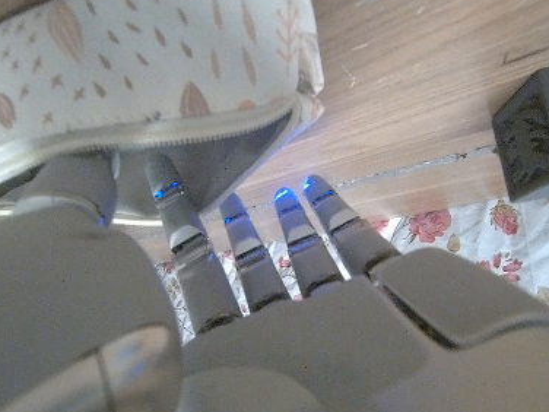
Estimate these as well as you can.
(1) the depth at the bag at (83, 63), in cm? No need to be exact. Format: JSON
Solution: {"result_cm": 9}
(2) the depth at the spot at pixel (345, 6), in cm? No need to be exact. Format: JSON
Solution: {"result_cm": 12}
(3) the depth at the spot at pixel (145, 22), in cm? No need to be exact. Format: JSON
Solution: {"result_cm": 9}
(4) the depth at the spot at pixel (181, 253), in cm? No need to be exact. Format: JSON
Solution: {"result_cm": 12}
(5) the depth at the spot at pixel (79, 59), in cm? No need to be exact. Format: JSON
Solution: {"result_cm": 9}
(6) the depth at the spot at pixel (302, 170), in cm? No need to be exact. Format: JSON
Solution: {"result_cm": 27}
